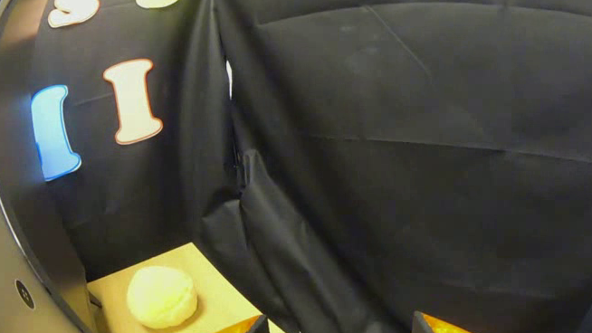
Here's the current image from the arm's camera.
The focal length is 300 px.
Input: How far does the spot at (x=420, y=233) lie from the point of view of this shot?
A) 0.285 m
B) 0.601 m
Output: B
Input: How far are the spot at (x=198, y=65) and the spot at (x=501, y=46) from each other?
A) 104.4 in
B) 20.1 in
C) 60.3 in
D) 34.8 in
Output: D
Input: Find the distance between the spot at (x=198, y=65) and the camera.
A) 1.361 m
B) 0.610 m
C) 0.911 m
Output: C
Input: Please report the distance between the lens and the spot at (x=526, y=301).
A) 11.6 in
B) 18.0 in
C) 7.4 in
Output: B
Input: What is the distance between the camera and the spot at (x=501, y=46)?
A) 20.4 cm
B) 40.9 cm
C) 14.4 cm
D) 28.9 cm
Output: B
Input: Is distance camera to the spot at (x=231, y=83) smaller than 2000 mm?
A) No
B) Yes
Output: B
